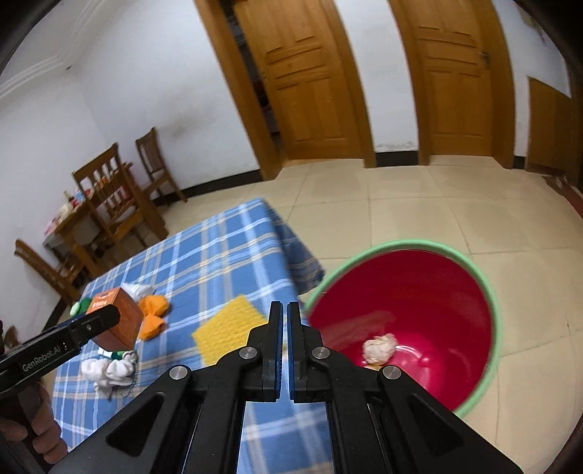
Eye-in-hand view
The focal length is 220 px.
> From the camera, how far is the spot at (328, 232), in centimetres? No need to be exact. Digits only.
120
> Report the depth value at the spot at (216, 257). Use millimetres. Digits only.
340
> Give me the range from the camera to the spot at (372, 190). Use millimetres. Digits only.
1373
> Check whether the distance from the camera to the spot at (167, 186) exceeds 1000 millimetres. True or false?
True.
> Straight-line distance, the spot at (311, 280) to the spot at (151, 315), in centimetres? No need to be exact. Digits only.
43
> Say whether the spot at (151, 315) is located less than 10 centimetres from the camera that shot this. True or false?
False.
